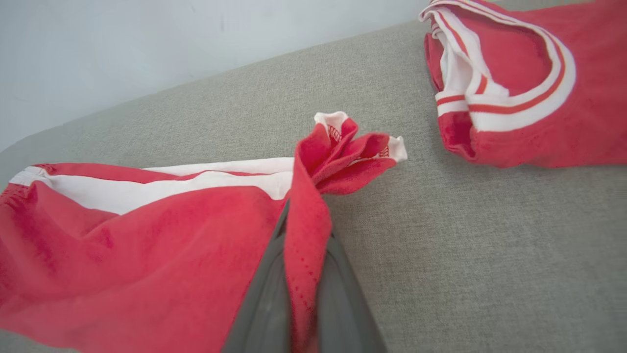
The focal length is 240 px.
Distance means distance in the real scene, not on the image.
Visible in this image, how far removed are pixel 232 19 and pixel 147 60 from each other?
198mm

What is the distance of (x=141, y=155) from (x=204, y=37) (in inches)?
10.53

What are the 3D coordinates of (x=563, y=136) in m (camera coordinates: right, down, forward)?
(0.130, -0.030, 0.120)

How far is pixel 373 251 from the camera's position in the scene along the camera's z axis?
0.505 feet

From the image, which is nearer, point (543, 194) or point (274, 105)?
point (543, 194)

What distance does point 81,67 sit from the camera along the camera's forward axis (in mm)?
461

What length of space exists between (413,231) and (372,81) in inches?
6.20

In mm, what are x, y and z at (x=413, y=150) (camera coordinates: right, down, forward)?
(75, -33, 181)

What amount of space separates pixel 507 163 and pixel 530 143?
0.045ft

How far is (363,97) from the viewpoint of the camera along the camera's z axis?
0.23 metres

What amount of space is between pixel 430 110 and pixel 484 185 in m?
0.08

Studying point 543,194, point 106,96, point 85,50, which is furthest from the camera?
point 106,96

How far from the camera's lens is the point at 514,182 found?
0.15 m

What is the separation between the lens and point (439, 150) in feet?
0.57

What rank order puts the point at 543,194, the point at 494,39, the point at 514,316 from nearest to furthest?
the point at 514,316
the point at 543,194
the point at 494,39

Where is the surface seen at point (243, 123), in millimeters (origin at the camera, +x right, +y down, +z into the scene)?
(-75, -76, 256)

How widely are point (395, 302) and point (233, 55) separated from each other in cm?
48.5

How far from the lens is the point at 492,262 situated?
0.13 metres

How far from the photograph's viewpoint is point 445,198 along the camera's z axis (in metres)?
0.16

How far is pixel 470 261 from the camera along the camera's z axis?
0.14 metres

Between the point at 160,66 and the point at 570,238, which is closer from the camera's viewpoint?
the point at 570,238

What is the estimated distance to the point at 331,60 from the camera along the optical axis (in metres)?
0.28

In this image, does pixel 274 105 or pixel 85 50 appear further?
pixel 85 50
